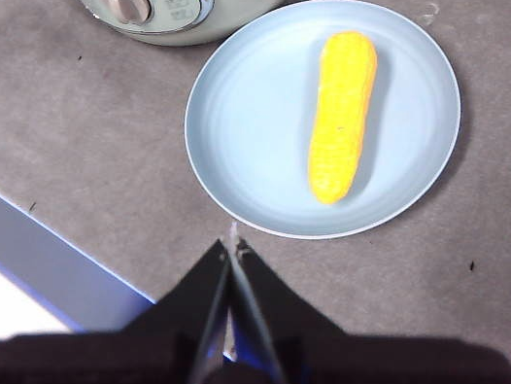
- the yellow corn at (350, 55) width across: 3 cm
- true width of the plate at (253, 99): 20 cm
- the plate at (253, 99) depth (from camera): 36 cm
